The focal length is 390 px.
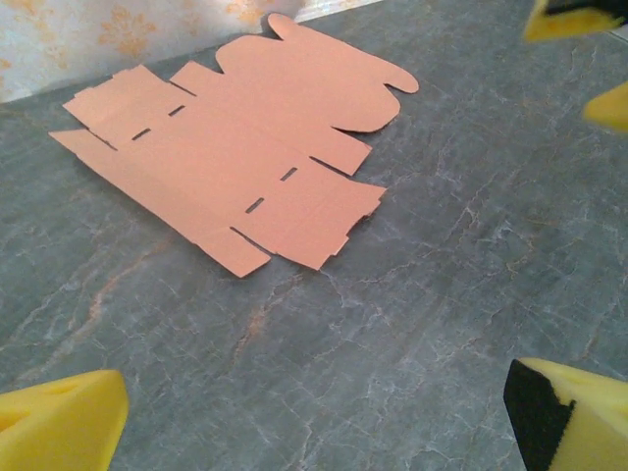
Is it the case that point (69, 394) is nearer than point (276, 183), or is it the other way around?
point (69, 394)

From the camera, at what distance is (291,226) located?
0.309m

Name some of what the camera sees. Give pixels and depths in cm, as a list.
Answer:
- sheet (246, 147): 36.1 cm

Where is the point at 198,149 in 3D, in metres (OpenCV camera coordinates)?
(-0.103, -0.081, 0.358)

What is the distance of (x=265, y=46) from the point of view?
455mm

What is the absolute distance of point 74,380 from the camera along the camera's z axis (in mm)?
82

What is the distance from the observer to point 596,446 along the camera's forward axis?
0.066 meters

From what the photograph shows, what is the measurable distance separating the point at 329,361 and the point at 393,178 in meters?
0.173

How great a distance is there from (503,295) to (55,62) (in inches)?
18.55

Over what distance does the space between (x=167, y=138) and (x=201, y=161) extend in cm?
4.8

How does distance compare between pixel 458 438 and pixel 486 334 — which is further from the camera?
pixel 486 334

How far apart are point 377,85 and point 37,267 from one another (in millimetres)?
359

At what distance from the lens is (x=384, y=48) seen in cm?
46.4

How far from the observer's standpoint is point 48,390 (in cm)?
7.7

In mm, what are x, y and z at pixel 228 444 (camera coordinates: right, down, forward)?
(-47, 120, 221)

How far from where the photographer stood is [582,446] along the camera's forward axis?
69mm

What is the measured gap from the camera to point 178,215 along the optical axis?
314 mm

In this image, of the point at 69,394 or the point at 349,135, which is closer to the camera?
the point at 69,394
